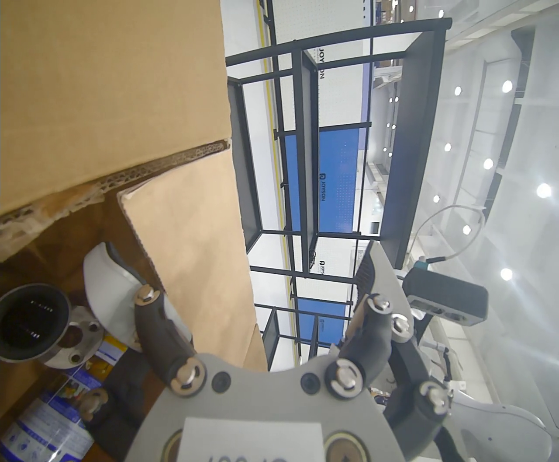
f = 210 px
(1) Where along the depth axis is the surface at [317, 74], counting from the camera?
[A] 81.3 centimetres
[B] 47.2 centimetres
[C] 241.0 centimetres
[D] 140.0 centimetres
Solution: [A]
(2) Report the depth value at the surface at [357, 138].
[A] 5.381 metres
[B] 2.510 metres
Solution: [B]
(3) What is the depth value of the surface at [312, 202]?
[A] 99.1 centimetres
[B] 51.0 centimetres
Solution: [A]
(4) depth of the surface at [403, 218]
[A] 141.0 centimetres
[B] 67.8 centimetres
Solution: [B]
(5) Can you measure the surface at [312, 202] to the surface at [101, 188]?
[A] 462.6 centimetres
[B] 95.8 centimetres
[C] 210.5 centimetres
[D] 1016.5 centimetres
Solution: [B]
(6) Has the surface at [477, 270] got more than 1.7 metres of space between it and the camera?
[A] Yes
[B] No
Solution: [A]
